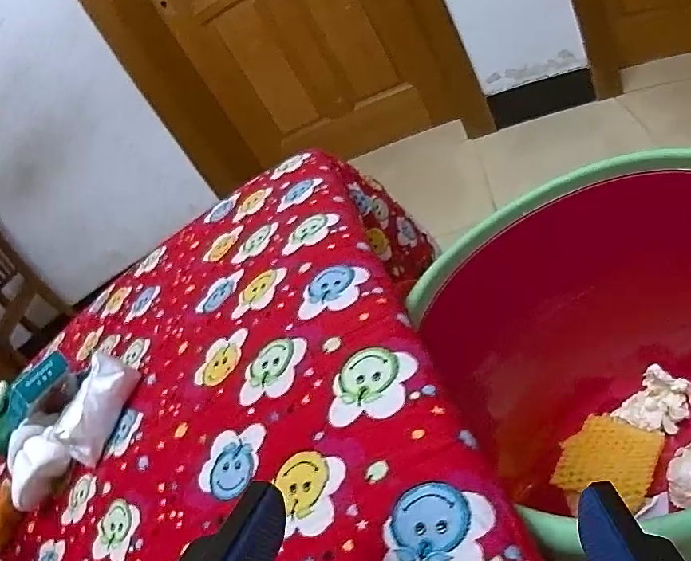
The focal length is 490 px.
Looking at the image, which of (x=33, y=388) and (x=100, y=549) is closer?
(x=100, y=549)

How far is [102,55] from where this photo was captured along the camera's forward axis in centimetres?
140.1

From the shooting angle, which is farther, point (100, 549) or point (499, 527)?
point (100, 549)

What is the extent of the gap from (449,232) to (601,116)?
2.098ft

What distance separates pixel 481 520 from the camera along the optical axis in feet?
0.43

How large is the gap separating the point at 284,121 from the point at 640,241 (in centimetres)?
164.9

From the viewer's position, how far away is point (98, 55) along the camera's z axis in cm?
140.2

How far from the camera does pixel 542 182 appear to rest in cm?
119.9

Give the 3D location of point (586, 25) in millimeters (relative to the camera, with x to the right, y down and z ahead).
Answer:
(684, -823, 1240)

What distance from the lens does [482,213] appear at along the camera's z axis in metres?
1.21

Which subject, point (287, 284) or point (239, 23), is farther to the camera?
point (239, 23)

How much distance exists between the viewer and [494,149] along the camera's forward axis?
56.09 inches

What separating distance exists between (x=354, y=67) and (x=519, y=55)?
22.16 inches

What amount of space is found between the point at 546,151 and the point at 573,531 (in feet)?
4.37

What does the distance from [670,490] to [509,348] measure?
0.18m

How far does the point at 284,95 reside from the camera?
170.5 centimetres

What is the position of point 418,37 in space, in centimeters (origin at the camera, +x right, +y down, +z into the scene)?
(20.8, -82.9, 150.8)

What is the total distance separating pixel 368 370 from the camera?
200 millimetres

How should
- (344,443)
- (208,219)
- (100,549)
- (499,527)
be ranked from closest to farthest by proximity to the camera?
(499,527)
(344,443)
(100,549)
(208,219)

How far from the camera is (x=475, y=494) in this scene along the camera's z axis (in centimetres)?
13.8

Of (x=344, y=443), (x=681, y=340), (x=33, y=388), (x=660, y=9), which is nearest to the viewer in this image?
(x=344, y=443)

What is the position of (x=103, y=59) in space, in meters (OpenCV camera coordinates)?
(-0.842, -0.768, 1.410)

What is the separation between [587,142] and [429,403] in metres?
1.32
